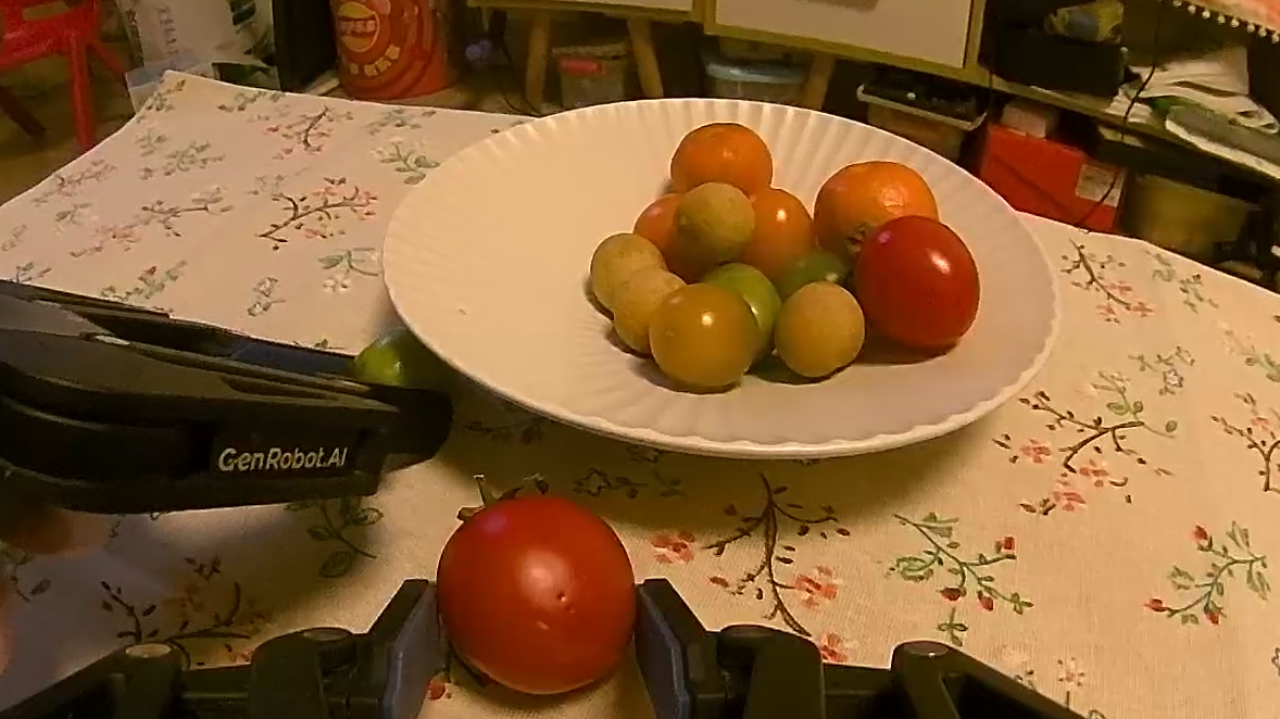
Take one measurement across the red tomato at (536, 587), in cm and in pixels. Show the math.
True span ≈ 3.6 cm
Edges: (536, 492), (536, 695)
Apparent span = 695 − 492 = 203 px
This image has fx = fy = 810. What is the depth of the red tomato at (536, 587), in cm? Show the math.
Distance = focal length × true span ÷ apparent span = 810 × 3.6 ÷ 203 = 14.4 cm
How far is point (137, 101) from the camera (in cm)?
129.9
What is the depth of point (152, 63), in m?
1.41
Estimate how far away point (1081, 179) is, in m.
0.91
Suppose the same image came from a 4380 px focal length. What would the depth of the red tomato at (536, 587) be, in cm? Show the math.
Distance = focal length × true span ÷ apparent span = 4380 × 3.6 ÷ 203 = 77.7 cm
